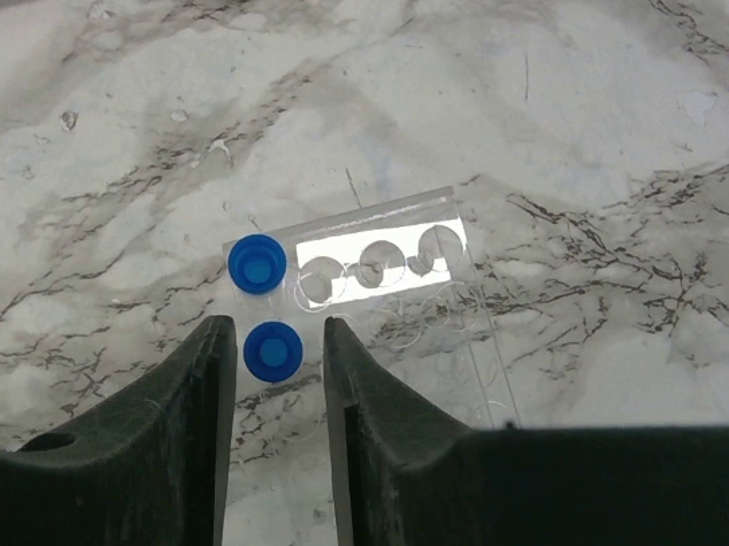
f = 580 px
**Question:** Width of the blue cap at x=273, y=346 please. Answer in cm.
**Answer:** 1.3 cm

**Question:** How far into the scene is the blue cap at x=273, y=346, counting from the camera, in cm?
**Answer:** 12.5 cm

